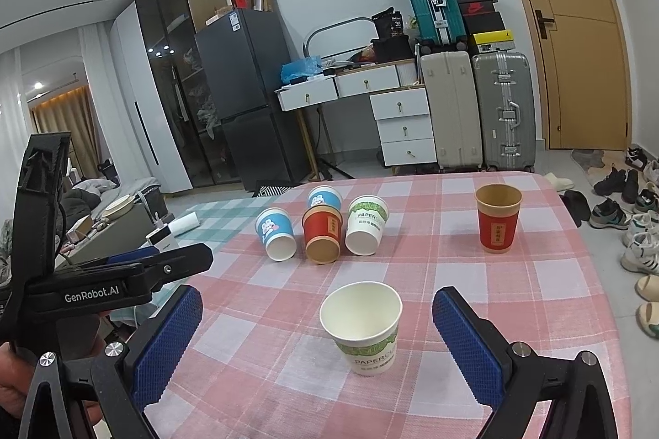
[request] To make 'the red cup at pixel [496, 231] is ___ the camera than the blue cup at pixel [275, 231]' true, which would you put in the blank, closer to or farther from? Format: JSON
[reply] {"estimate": "closer to"}
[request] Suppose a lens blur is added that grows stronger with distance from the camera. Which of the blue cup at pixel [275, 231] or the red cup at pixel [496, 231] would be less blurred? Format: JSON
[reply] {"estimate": "the red cup"}
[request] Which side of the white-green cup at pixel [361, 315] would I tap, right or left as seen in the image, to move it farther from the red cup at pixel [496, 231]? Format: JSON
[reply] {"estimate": "right"}
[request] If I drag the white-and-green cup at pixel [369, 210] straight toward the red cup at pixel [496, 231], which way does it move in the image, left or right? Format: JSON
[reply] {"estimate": "right"}
